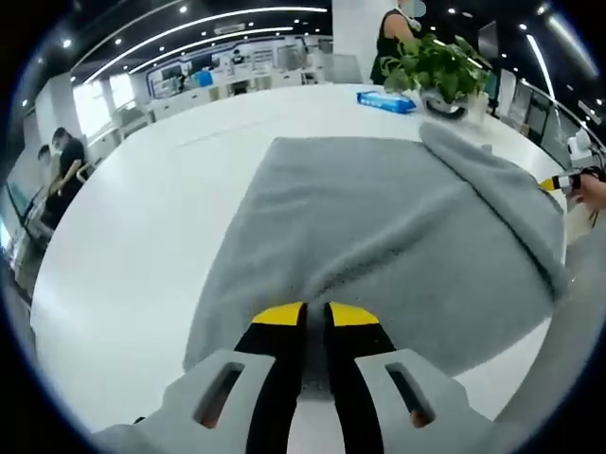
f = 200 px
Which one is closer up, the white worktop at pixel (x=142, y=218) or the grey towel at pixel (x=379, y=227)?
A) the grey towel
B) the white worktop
A) the grey towel
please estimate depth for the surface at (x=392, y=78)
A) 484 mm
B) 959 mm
A) 484 mm
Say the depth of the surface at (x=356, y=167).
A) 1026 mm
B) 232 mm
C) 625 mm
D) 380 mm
B) 232 mm
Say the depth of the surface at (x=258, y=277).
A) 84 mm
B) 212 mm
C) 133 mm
C) 133 mm
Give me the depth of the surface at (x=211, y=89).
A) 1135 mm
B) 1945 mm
B) 1945 mm
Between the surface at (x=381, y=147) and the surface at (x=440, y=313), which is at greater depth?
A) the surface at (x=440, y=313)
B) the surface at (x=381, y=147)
B) the surface at (x=381, y=147)
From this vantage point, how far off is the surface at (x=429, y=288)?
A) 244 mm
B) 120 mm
B) 120 mm
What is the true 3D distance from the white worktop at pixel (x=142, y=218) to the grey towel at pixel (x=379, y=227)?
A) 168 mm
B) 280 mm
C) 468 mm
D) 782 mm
B) 280 mm
